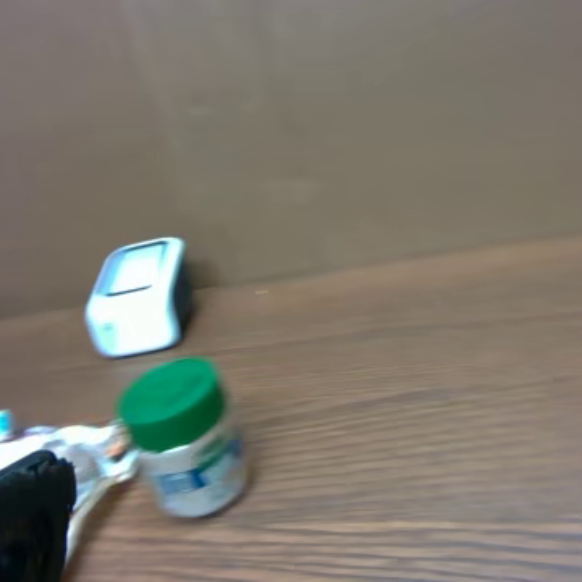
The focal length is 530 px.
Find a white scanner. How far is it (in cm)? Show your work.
Pixel: (136, 298)
Endpoints: (88, 300), (177, 295)
Apparent size = √((177 − 88)² + (300 − 295)²) = 89 px
Real size ≈ 9.6 cm
Distance from the camera = focal length × real size / apparent size = 530 × 9.6 / 89 = 57.2 cm
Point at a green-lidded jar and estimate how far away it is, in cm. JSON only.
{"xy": [181, 437], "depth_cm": 30.9}
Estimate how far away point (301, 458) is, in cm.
36.7
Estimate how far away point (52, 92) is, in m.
0.616
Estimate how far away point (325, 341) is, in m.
0.500
